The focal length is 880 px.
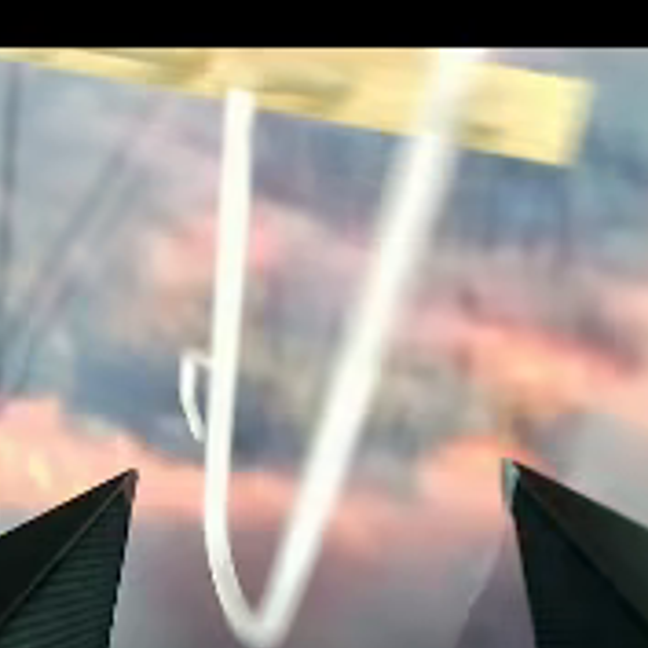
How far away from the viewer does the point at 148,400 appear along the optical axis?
0.875 feet

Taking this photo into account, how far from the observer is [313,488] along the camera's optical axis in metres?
0.258

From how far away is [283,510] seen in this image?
0.858ft

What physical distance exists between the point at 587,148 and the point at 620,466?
82mm

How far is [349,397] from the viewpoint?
9.79 inches

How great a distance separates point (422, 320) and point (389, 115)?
0.055m

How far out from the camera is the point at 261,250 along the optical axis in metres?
0.248

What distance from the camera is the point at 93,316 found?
26.6 centimetres

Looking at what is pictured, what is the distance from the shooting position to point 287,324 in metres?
0.250

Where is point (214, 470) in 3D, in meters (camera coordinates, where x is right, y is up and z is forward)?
(-0.033, -0.045, 0.265)

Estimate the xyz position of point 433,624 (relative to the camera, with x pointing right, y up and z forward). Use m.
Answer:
(0.032, -0.088, 0.256)

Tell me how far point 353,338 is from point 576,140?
0.077 m

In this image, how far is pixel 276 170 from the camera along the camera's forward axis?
24.3 cm

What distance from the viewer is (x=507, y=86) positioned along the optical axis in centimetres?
22.2

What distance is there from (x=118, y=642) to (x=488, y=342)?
0.159 metres

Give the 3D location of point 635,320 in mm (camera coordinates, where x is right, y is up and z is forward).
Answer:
(78, 1, 225)

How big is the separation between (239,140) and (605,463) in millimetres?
131
